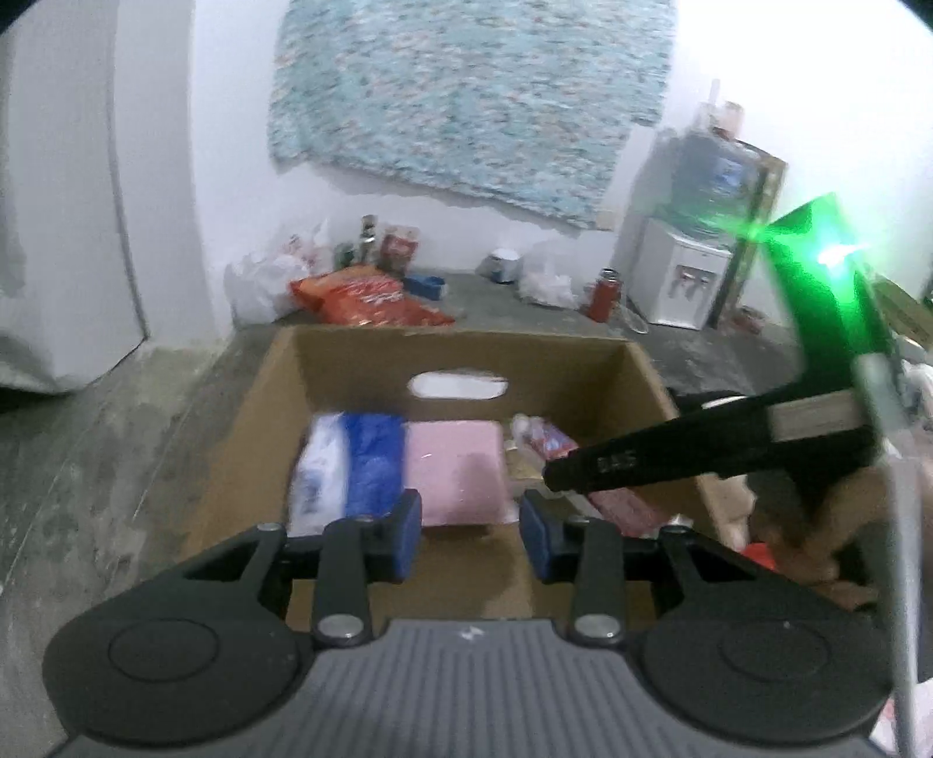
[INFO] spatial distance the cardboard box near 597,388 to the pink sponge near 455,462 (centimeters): 13.9
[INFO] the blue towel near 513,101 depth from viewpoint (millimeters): 1249
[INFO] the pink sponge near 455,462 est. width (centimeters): 7.9
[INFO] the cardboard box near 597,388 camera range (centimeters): 37.0
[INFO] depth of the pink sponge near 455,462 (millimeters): 345
